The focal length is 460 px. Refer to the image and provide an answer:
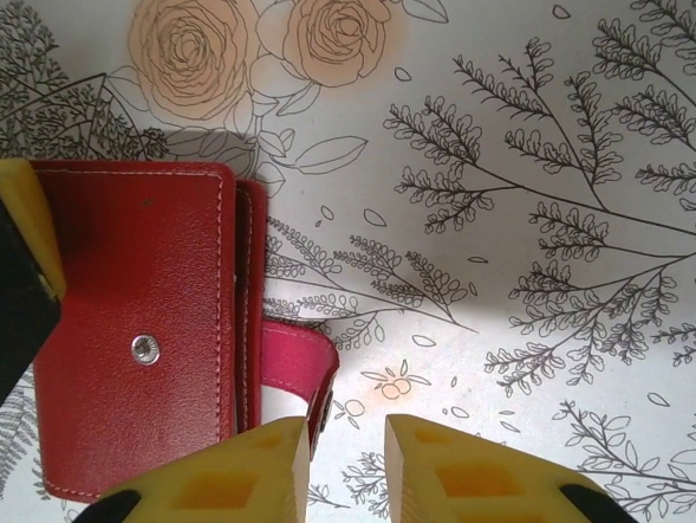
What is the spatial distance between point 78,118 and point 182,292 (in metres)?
0.067

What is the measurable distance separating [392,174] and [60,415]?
12.4cm

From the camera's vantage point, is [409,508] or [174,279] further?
[174,279]

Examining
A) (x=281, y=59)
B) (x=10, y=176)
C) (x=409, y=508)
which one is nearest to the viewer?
(x=409, y=508)

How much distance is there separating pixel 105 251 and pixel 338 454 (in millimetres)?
91

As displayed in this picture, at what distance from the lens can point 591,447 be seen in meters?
0.126

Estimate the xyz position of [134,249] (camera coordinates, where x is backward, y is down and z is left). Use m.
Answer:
(-0.122, -0.003, 0.057)

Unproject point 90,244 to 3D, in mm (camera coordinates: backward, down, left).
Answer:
(-124, -5, 70)

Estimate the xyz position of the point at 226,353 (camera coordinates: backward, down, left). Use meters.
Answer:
(-0.126, 0.025, 0.033)

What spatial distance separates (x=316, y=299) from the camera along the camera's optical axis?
0.134m

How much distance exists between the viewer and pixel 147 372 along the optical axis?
0.426ft

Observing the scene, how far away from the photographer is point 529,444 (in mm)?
129

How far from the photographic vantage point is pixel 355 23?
11.5 cm

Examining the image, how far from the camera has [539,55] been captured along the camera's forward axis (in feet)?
0.353

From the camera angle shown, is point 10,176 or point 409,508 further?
point 10,176

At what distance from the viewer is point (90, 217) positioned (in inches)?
4.81

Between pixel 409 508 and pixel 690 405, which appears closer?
pixel 409 508

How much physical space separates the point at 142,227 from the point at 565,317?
112 millimetres

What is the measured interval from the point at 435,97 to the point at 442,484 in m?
0.087

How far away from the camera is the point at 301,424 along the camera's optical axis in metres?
0.084

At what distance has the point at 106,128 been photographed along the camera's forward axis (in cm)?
13.7

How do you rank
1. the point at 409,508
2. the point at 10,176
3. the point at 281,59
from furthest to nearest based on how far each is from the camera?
the point at 281,59 → the point at 10,176 → the point at 409,508

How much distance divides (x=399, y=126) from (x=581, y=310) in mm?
66
